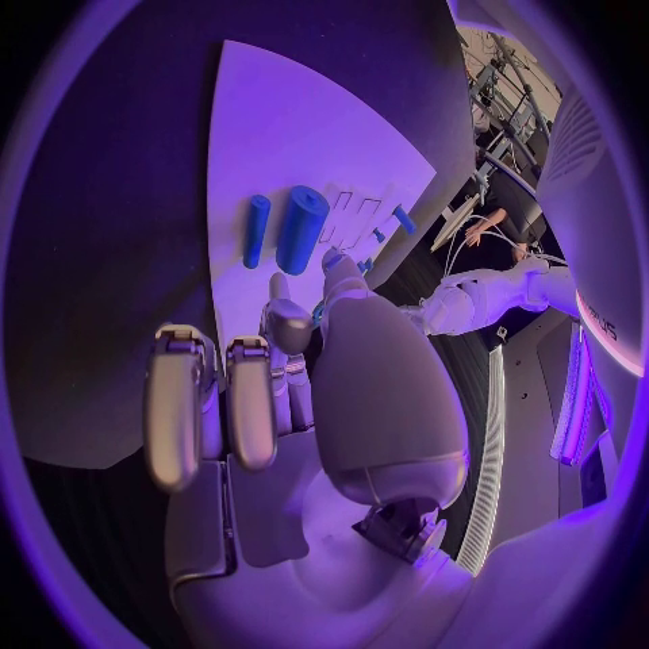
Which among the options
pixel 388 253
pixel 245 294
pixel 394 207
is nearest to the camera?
pixel 245 294

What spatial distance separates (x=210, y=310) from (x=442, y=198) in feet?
2.096

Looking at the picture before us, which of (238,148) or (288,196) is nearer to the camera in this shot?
(238,148)

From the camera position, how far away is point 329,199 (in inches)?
6.30

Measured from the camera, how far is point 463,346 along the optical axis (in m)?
1.685

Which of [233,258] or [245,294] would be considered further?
[245,294]

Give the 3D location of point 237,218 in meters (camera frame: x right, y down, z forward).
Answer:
(-0.060, -0.062, 0.116)

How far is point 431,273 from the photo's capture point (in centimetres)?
185.4

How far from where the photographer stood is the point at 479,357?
1861 millimetres

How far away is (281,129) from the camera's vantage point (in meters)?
0.088

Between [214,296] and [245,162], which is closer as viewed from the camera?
[245,162]

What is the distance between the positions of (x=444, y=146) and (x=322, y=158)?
274 millimetres

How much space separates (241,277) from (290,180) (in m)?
0.087

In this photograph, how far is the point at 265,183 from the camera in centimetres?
11.1

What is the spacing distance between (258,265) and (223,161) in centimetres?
9.4

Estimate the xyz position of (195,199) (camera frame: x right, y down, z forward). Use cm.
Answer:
(-7.8, -6.2, 8.8)

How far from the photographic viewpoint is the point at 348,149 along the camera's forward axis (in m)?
0.131

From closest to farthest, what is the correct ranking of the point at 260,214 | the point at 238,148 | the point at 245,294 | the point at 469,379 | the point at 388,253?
the point at 238,148 → the point at 260,214 → the point at 245,294 → the point at 388,253 → the point at 469,379

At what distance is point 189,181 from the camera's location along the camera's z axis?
7.8 centimetres

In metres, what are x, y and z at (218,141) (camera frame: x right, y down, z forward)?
(-0.055, -0.079, 0.070)

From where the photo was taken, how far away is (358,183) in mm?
174

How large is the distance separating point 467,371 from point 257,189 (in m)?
2.251

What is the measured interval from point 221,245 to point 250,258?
1.00 inches
